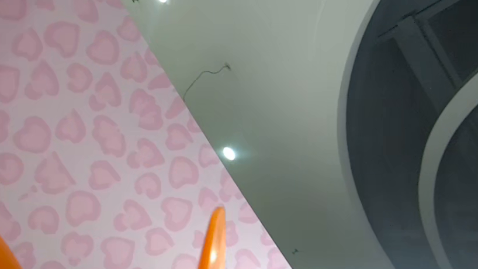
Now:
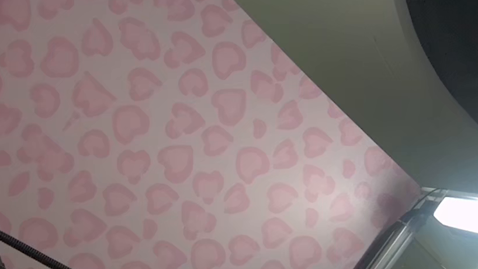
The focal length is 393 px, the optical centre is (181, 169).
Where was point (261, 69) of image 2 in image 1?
[210, 187]
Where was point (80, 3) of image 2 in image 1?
[64, 93]
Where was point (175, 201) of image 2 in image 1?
out of view
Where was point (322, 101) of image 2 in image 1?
[257, 227]
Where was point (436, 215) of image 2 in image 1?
out of view
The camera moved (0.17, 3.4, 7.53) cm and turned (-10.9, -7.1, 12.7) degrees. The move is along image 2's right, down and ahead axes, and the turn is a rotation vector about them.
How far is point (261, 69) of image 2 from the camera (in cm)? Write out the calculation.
In image 1: (210, 187)
Lens distortion: small, but non-square pixels can throw off triangulation
Depth by eye ≈ 80.4 cm
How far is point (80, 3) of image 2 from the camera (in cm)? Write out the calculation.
In image 1: (64, 93)
Lens distortion: small, but non-square pixels can throw off triangulation
Depth by eye ≈ 73.8 cm
